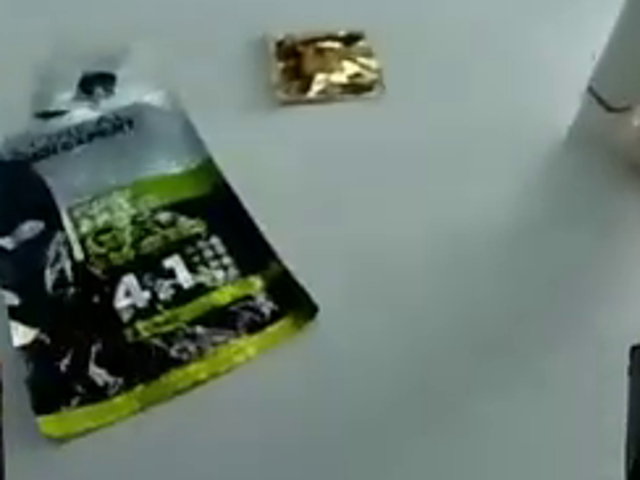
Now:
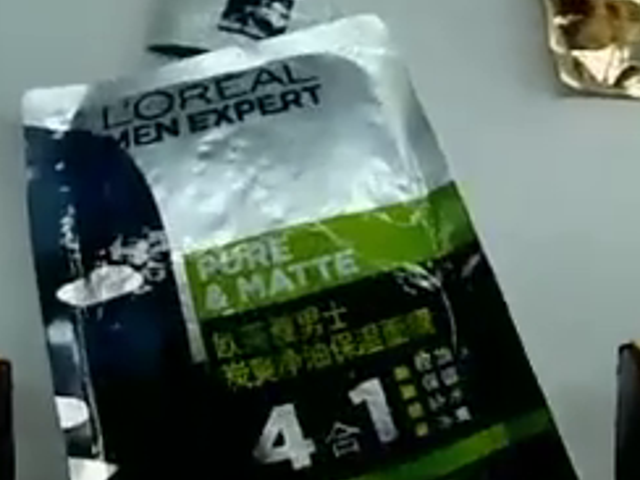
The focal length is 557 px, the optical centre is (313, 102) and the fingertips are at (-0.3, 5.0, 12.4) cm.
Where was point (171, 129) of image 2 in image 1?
[53, 151]
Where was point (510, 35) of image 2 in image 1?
[248, 79]
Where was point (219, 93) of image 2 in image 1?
[77, 131]
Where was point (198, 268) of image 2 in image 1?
[74, 213]
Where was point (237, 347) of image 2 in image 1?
[100, 248]
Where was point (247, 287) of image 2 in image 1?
[101, 218]
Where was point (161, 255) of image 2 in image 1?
[54, 211]
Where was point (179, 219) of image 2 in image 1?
[62, 192]
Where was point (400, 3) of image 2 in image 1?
[179, 73]
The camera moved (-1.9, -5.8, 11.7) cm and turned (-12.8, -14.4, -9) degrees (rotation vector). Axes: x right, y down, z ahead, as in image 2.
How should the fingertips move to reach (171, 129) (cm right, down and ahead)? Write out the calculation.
In image 1: (53, 151)
Lens distortion: large, but it has little effect on this depth
Corrected for the turn = (53, 151) rotated by (12.8, 14.4, 9) degrees = (212, -1)
Disparity in y = -1 - 129 = -130 px
Pixels from centre = -1 - 102 = -103 px
Depth = (focal length * move down - pixels from centre * move ahead) / disparity = (557 * (-5.8) - (-103) * 11.7) / (-130) = (-3230.6 - (-1205.1)) / (-130) = -2025.5 / (-130) = 15.6 cm
Right of the camera = (x - centre x) * depth / focal length = (171 - 313) * 15.6 / 557 = -4.0 cm
Down from the camera = (y - centre y) * depth / focal length = (129 - 102) * 15.6 / 557 = 0.8 cm
Offset = (right, down, depth) - fingertips = (-4.0, 0.8, 15.6) - (-0.3, 5.0, 12.4) = (-3.7, -4.2, 3.2) cm
Is that point where the fingertips would close? no
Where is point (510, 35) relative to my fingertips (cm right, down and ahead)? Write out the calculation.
In image 1: (248, 79)
Lens distortion: too large to triangulate
Estimated depth: about 18.0 cm
Right of the camera: about 6.7 cm
Down from the camera: about -2.3 cm
Offset = (right, down, depth) - fingertips = (6.7, -2.3, 18.0) - (-0.3, 5.0, 12.4) = (7.0, -7.3, 5.6) cm
Is that point where the fingertips would close? no
